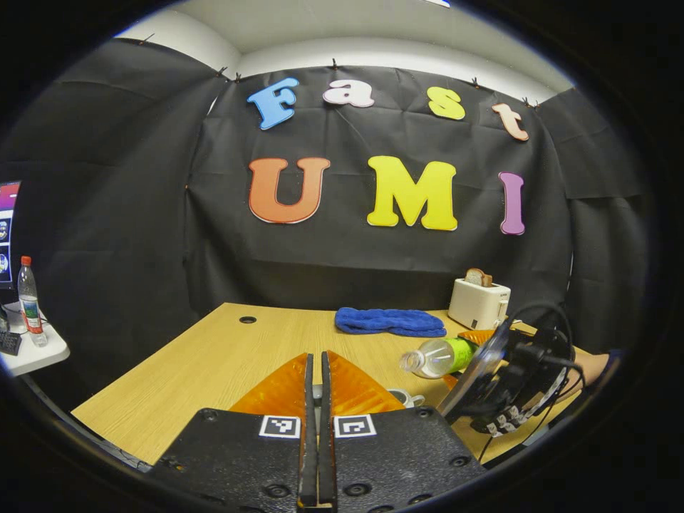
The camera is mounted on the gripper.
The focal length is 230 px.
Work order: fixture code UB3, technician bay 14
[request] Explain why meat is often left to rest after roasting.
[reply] Resting lets the juices settle back through the meat so that less runs out when it is carved.
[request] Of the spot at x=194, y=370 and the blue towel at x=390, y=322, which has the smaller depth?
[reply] The spot at x=194, y=370.
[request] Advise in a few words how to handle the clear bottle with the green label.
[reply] Grip gently around its middle
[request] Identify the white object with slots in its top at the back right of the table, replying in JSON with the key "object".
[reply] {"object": "toaster"}
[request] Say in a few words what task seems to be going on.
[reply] Handling a bottle with handheld grippers
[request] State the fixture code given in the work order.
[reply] The fixture code is UB3.
